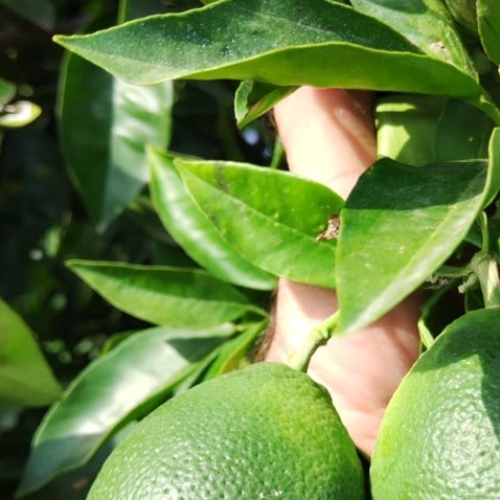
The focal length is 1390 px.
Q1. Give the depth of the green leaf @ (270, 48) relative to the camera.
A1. 27.1 cm.

